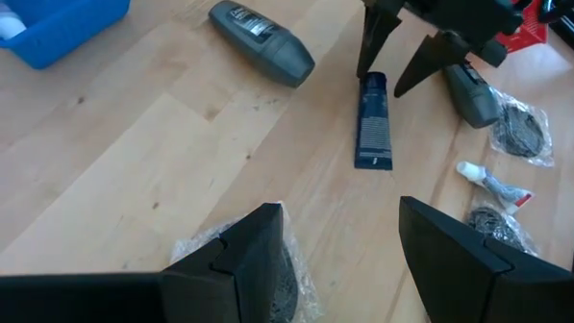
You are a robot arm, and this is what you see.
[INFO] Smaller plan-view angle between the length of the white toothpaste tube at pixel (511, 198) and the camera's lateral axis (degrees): 27
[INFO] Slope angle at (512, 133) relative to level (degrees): 5
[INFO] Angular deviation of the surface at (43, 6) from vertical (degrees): 89
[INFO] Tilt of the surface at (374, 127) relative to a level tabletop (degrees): 15
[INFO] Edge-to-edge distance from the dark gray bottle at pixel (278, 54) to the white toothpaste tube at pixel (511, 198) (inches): 8.1
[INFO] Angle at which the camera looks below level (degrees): 67
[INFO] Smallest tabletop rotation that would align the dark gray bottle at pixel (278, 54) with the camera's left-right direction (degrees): 38
